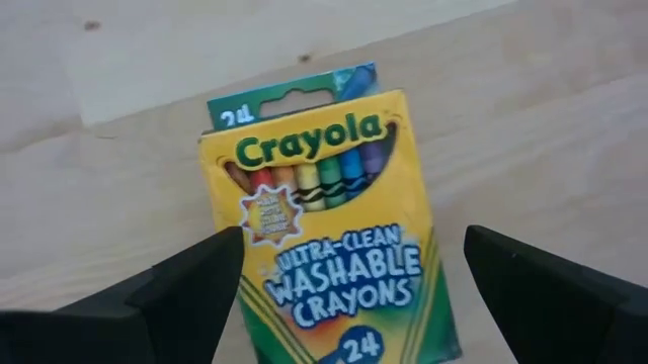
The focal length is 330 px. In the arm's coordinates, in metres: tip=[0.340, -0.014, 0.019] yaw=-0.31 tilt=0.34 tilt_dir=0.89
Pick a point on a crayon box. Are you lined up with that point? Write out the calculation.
Crayon box: at (325, 232)
Going straight down, the gripper lands at: (356, 242)
Offset right in the image ≈ -0.010 m
Offset up in the image ≈ 0.003 m
Image right, in the arm's axes = (cos(yaw), sin(yaw)) = (cos(-0.31), sin(-0.31)) = (0.952, -0.305)
Image up, in the arm's axes = (-sin(yaw), cos(yaw)) = (0.305, 0.952)
Move = offset right × image right + offset up × image up = -0.010 × (0.952, -0.305) + 0.003 × (0.305, 0.952) = (-0.009, 0.006) m
Target = tip + move = (0.340, -0.014) + (-0.009, 0.006) = (0.331, -0.008) m
Length of the move = √((-0.009)² + 0.006²) = 0.011 m
Lined up (within 0.02 m)? 0.011 < 0.02, so yes
